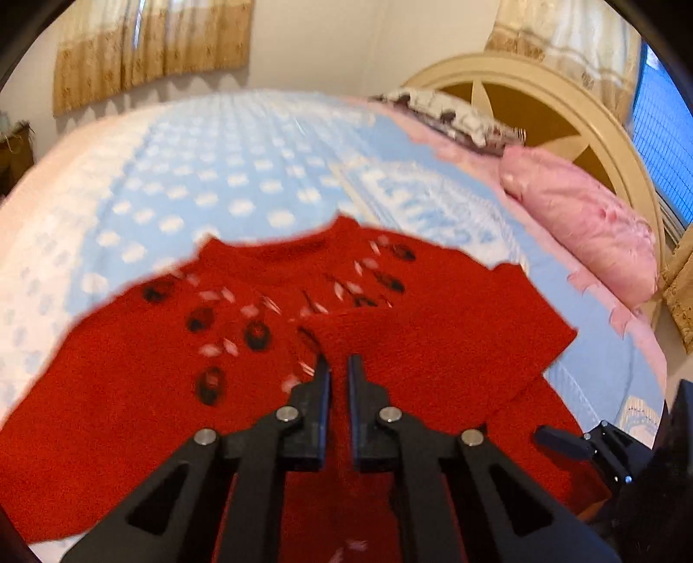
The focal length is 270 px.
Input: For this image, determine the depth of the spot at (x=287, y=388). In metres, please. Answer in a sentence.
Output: The spot at (x=287, y=388) sits 0.169 m from the camera.
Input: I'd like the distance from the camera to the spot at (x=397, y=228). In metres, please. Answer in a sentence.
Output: The estimated depth of the spot at (x=397, y=228) from the camera is 0.324 m.
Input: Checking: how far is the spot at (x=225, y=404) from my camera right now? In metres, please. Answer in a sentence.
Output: The depth of the spot at (x=225, y=404) is 0.152 m.
